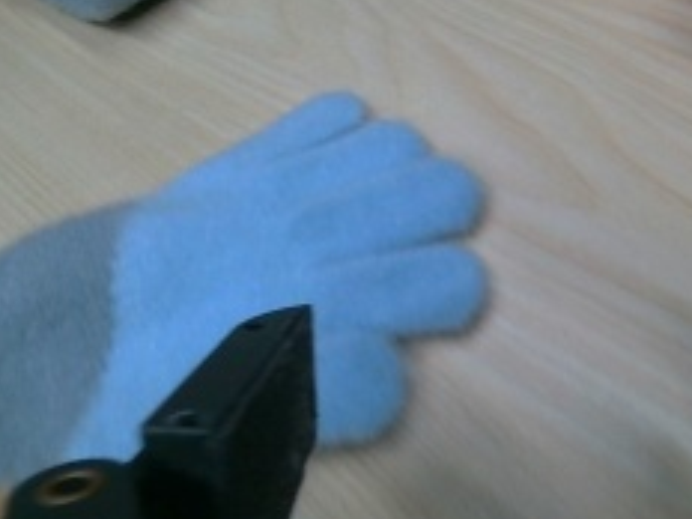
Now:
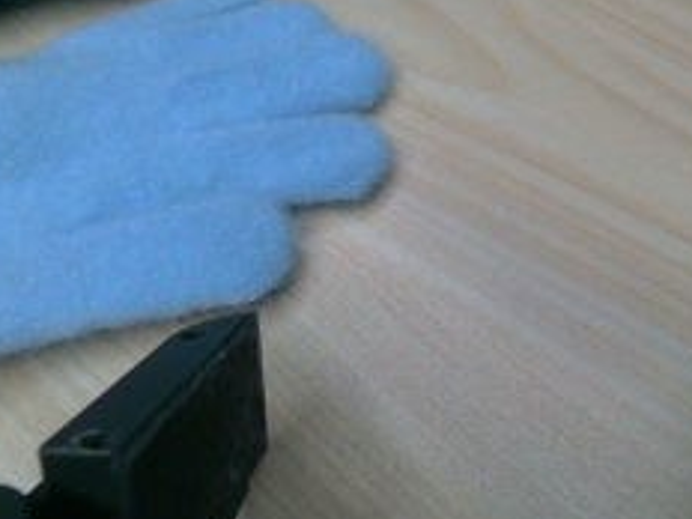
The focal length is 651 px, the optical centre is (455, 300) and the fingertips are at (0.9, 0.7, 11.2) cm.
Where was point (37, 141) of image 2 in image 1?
[178, 285]
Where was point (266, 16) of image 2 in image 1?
[368, 142]
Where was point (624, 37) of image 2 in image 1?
out of view
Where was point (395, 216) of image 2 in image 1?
[493, 342]
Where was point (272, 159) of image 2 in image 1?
[383, 294]
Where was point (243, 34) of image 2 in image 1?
[348, 164]
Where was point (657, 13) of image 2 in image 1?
out of view
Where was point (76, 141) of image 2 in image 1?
[210, 283]
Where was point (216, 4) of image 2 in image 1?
[321, 132]
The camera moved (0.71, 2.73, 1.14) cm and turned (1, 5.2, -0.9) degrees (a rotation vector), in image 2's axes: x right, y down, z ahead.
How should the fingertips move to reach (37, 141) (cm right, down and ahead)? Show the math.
In image 1: (178, 285)
Lens distortion: small
With the camera's turn undone = (178, 285) rotated by (-1, -5.2, 0.9) degrees = (106, 291)
Shift in y = 291 - 141 = 150 px
Pixels from centre = 291 - 300 = -9 px
Depth = (focal length · move down - pixels from centre · move ahead) / shift = (651 · 2.73 - (-9) · 1.14) / 150 = (1777.23 - (-10.26)) / 150 = 1787.49 / 150 = 11.9 cm
Right of the camera = (x - centre x) · depth / focal length = (37 - 455) · 11.9 / 651 = -7.6 cm
Down from the camera = (y - centre y) · depth / focal length = (141 - 300) · 11.9 / 651 = -2.9 cm
Offset = (right, down, depth) - fingertips = (-7.6, -2.9, 11.9) - (0.9, 0.7, 11.2) = (-8.5, -3.6, 0.7) cm
Between the fingers? no
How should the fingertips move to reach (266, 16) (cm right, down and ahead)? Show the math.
In image 1: (368, 142)
Lens distortion: small
With the camera's turn undone = (368, 142) rotated by (-1, -5.2, 0.9) degrees = (310, 150)
Shift in y = 150 - 16 = 134 px
Pixels from centre = 150 - 300 = -150 px
Depth = (focal length · move down - pixels from centre · move ahead) / shift = (651 · 2.73 - (-150) · 1.14) / 134 = (1777.23 - (-171)) / 134 = 1948.23 / 134 = 14.5 cm
Right of the camera = (x - centre x) · depth / focal length = (266 - 455) · 14.5 / 651 = -4.2 cm
Down from the camera = (y - centre y) · depth / focal length = (16 - 300) · 14.5 / 651 = -6.3 cm
Offset = (right, down, depth) - fingertips = (-4.2, -6.3, 14.5) - (0.9, 0.7, 11.2) = (-5.1, -7.0, 3.3) cm
Between the fingers? no
